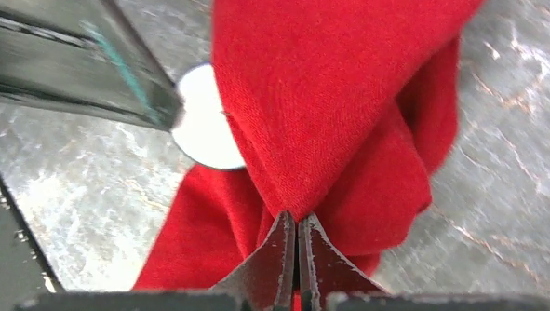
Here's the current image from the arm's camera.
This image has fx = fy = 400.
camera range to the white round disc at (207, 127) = 0.153 m
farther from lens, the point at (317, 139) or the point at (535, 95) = the point at (535, 95)
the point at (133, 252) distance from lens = 0.249 m
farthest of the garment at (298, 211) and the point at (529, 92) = the point at (529, 92)
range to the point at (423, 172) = 0.172 m
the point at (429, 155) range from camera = 0.193 m
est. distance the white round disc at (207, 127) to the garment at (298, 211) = 0.049 m
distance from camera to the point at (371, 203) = 0.166 m
